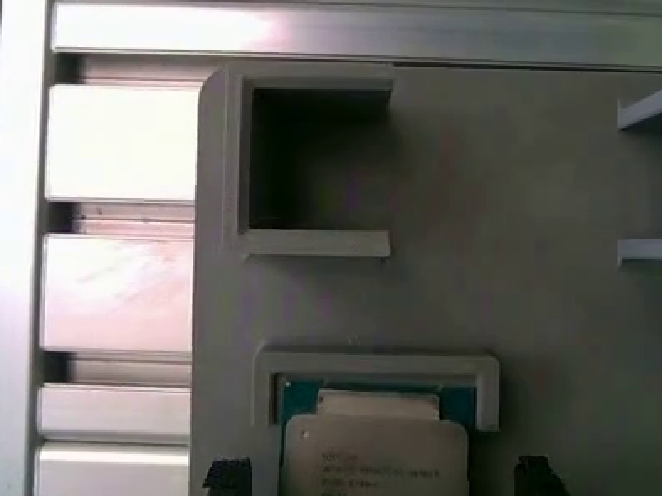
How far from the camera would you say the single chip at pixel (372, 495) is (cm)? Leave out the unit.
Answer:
15.5
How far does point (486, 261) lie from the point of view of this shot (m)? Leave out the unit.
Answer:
0.169
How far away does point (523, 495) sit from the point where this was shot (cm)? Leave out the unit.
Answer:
14.3
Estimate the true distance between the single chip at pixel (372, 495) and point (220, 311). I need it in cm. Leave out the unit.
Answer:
5.7
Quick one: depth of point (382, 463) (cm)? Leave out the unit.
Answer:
15.5
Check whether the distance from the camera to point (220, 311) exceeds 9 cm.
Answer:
yep
